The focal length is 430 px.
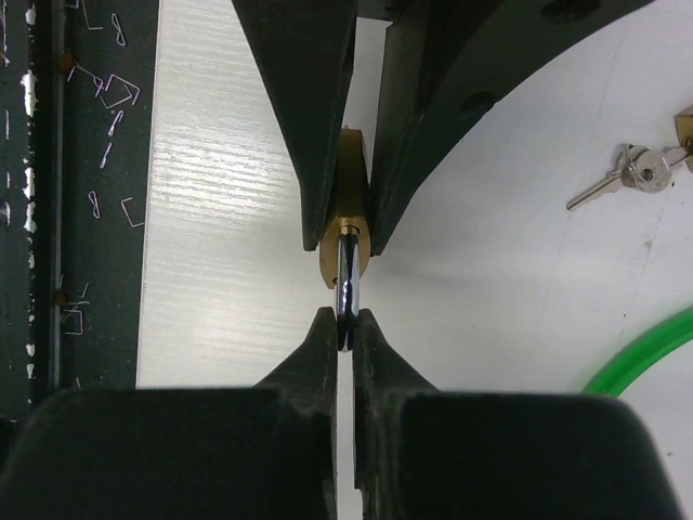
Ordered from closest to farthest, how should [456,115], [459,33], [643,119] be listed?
[459,33] → [456,115] → [643,119]

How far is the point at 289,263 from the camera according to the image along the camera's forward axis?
193 mm

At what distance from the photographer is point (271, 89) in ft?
0.292

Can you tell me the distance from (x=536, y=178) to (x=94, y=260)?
0.691 ft

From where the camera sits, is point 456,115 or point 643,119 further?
point 643,119

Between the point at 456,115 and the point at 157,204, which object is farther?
the point at 157,204

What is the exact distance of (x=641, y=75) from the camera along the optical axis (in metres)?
0.187

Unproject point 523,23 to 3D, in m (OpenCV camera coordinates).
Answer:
(0.028, -0.039, 0.067)

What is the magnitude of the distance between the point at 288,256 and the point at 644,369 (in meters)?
0.188

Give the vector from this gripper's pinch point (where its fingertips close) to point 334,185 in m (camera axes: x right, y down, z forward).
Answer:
(-0.005, -0.045, -0.005)

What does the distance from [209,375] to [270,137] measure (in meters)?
0.114

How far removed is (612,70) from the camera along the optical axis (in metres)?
0.185

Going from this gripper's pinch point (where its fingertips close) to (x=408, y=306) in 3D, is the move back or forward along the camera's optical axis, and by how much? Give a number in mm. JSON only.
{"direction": "forward", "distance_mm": 53}

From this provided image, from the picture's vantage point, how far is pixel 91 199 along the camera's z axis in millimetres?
193

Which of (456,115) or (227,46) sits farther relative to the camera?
(227,46)

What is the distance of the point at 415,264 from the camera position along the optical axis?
0.198 metres

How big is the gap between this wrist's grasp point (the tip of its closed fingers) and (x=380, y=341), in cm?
4.3

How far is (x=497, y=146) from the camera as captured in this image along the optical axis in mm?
188

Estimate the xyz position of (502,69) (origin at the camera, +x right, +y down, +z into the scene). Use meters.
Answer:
(0.029, -0.038, 0.081)

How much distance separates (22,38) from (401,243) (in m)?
0.171

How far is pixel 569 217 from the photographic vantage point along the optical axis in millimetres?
199

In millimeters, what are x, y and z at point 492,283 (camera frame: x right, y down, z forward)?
(68, 9, 204)

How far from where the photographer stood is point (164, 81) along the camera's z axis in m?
0.170

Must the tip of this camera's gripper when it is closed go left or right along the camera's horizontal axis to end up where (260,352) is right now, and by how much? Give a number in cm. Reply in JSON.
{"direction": "left", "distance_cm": 4.2}

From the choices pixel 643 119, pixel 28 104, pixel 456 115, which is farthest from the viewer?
pixel 643 119

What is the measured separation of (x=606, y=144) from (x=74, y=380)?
28.3 cm

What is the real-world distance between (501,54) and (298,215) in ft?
0.404
